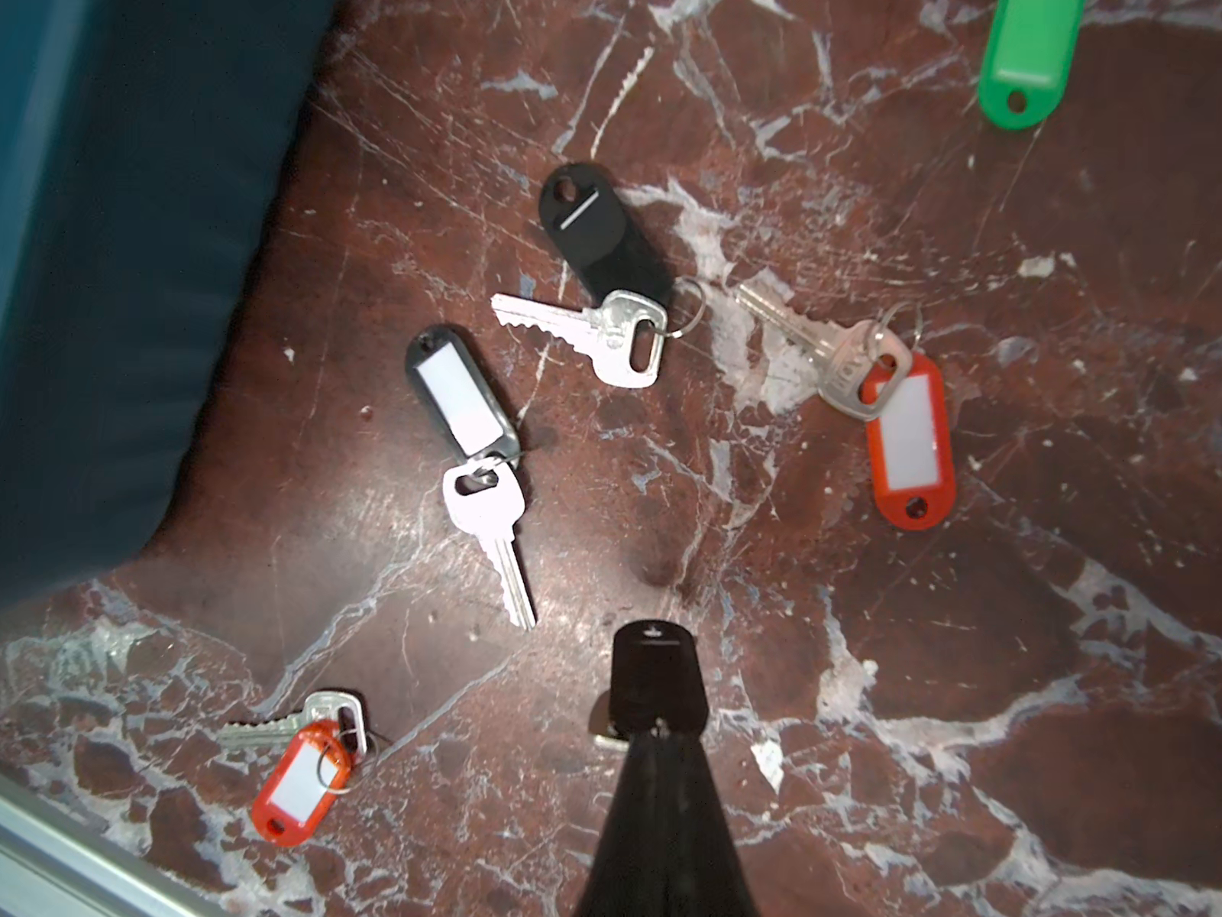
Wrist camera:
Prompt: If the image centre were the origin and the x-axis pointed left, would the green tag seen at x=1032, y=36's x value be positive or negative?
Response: Negative

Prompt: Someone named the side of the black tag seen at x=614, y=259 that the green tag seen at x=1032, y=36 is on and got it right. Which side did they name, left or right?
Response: Right

